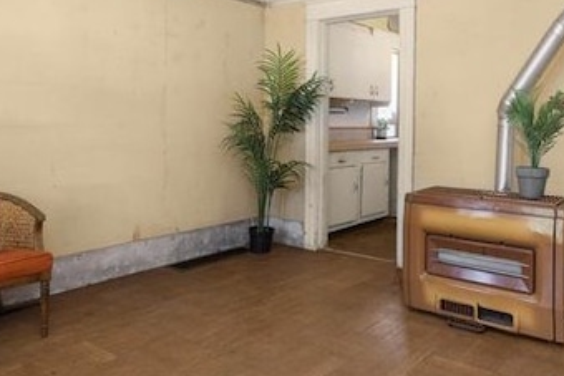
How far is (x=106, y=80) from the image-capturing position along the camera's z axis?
12.9 ft

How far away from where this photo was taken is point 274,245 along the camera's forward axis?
5.06m

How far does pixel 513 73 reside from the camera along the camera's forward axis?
329cm

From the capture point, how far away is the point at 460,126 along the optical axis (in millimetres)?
3639

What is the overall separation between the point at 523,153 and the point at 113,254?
10.5 ft

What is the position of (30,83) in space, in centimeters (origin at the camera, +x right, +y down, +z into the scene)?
(-166, -73, 356)

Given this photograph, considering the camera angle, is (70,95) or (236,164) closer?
(70,95)

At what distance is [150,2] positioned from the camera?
4075 mm

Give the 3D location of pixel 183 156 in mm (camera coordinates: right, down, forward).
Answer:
(-834, -300, 4497)

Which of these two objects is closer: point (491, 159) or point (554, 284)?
point (554, 284)

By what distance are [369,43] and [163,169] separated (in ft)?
9.55

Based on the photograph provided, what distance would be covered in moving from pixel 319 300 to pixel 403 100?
5.63 ft

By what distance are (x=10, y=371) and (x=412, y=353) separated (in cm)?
196

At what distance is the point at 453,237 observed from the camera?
9.61 feet

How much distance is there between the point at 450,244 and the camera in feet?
9.66

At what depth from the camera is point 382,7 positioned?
157 inches

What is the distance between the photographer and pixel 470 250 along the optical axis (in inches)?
113

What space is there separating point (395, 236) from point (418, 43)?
7.56 feet

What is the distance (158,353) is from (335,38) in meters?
3.58

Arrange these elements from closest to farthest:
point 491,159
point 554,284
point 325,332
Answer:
1. point 554,284
2. point 325,332
3. point 491,159

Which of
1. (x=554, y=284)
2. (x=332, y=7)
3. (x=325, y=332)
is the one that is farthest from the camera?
(x=332, y=7)

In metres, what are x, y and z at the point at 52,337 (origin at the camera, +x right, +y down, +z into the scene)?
(-1.25, 0.80, 3.13)

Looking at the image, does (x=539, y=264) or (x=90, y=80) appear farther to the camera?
(x=90, y=80)
